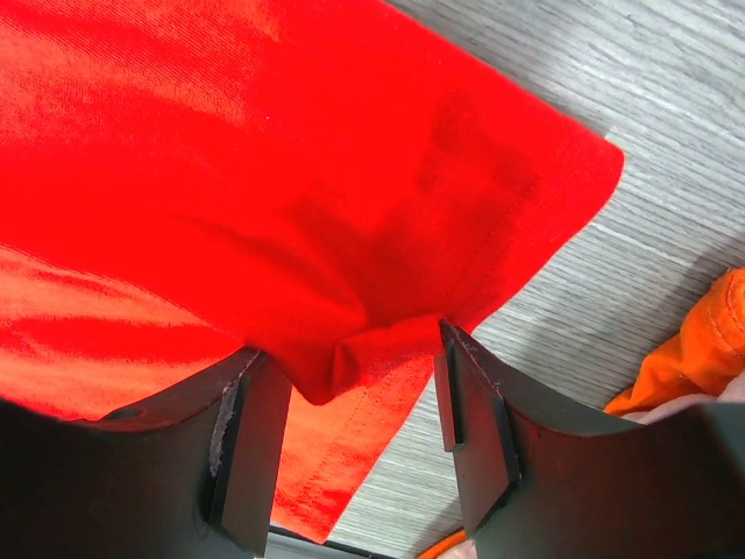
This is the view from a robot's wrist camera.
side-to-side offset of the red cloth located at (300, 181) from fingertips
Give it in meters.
Left 0.018 meters.

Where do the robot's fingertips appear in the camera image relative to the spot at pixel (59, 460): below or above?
Above.

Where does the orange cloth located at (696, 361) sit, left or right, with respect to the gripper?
Right.

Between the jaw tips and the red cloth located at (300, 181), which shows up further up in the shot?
The red cloth located at (300, 181).

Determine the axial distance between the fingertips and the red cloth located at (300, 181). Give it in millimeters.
Approx. 23 millimeters.

